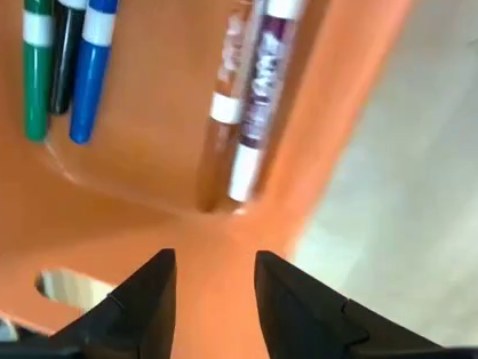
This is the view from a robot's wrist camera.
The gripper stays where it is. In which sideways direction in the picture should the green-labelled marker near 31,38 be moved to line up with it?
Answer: right
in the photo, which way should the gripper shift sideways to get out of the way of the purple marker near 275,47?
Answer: left
